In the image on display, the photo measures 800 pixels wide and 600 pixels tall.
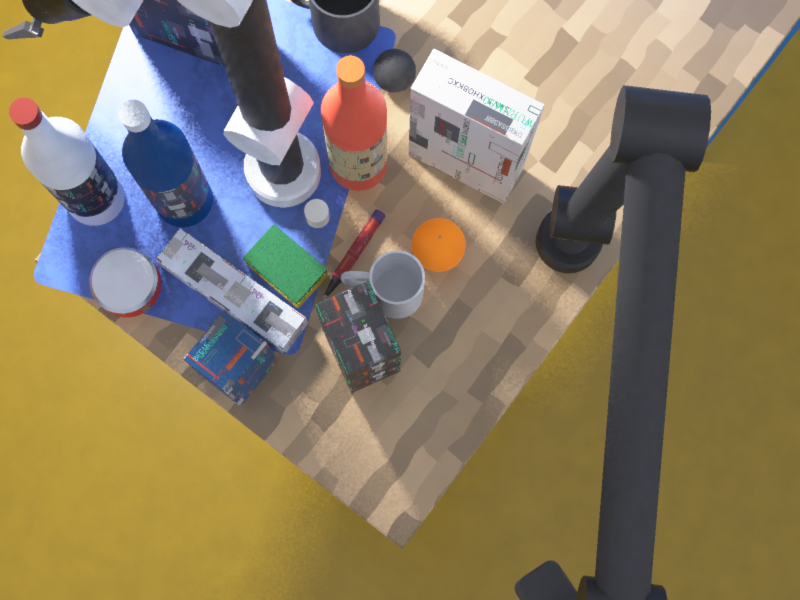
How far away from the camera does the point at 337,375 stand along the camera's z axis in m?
1.453

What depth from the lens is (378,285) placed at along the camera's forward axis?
4.836 feet

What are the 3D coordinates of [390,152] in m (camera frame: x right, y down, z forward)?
(-0.012, -0.194, 1.517)

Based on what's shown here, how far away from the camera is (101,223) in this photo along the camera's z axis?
1488mm

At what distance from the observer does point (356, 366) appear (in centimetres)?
130.0

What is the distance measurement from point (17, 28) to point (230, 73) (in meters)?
0.332

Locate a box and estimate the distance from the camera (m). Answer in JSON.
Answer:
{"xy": [359, 336], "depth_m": 1.307}

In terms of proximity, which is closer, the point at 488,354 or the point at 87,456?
the point at 488,354

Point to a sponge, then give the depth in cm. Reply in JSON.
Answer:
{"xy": [285, 266], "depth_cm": 145.1}

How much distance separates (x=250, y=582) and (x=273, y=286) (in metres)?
1.009

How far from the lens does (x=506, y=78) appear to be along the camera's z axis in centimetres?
154.0

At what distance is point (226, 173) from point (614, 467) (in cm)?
74.3

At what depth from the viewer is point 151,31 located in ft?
4.965

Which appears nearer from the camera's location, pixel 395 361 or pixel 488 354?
pixel 395 361

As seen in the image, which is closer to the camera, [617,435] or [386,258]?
[617,435]

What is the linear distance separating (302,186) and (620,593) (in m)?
0.705

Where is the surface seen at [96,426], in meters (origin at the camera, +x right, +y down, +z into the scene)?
(-0.616, 0.257, 2.344)

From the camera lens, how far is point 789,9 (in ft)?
5.131

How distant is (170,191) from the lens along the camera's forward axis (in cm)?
135.0
